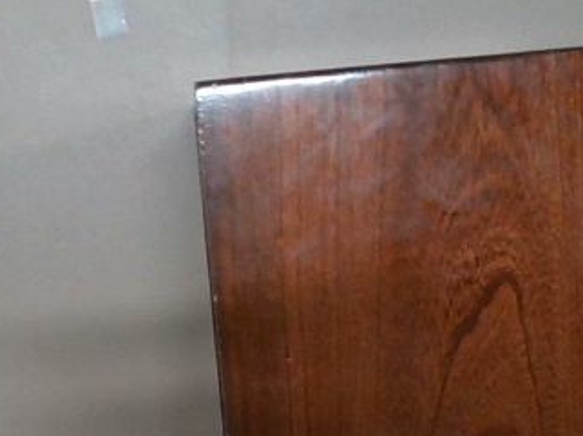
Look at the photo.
between the point at (460, 344) and the point at (82, 306) which is further from camera
The point at (82, 306).
For the log: distance between the point at (457, 142) and the box @ (446, 342)?
10.8cm.
For this image, is the box @ (446, 342) less than 30cm away from the camera? (Y/N)
N.
Would you say the point at (460, 337) or the point at (210, 386) is farther from the camera?
The point at (210, 386).
How far from the camera would you say the point at (457, 142) is?
38.5cm.
Check whether the distance from the camera to the point at (272, 333) is below 80cm. (Y/N)
Y.
How distant is the point at (258, 207) from the point at (210, 386)?
27.0cm.
